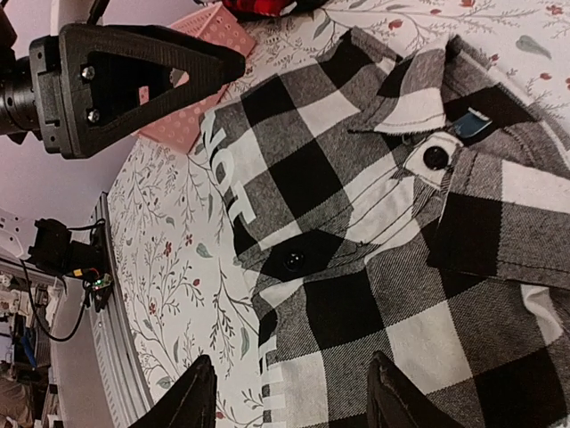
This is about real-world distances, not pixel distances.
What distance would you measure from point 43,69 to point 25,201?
0.66 m

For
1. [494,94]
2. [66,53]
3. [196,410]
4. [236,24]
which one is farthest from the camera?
[236,24]

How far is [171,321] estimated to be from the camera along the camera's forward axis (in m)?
0.30

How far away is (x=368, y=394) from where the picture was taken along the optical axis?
8.8 centimetres

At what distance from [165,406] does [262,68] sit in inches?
14.58

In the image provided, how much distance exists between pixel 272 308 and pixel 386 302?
0.222ft

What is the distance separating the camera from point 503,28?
166 mm

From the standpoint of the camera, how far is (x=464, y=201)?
0.372 ft

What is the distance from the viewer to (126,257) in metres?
0.43

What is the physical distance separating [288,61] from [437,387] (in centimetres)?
33.7

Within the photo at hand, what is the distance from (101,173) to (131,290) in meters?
0.38

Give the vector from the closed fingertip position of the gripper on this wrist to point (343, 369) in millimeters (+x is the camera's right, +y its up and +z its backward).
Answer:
(26, -24, -39)

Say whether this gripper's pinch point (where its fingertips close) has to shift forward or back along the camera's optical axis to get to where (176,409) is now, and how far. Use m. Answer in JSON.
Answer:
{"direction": "back", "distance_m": 0.033}

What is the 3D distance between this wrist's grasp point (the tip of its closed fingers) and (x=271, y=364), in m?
0.07

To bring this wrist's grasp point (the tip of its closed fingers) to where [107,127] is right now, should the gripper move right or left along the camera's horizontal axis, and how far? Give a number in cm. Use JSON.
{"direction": "left", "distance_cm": 8.7}

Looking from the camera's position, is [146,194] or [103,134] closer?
[103,134]

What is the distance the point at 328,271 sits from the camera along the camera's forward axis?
0.16m

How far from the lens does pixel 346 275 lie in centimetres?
15.4

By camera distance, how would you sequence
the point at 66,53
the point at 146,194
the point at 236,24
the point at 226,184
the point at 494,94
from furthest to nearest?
1. the point at 146,194
2. the point at 236,24
3. the point at 226,184
4. the point at 494,94
5. the point at 66,53

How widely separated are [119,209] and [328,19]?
475 millimetres

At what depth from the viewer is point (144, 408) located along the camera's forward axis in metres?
0.29

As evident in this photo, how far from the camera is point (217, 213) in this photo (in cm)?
30.7

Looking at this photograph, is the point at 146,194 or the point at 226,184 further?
the point at 146,194

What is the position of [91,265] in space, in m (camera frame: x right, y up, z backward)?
(-0.348, -0.094, -0.459)

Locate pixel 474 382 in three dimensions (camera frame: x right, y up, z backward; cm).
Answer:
(8.1, -7.4, -9.9)

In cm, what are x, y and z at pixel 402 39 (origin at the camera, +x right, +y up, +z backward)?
(10.3, 15.3, -22.7)

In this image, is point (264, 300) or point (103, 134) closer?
point (103, 134)
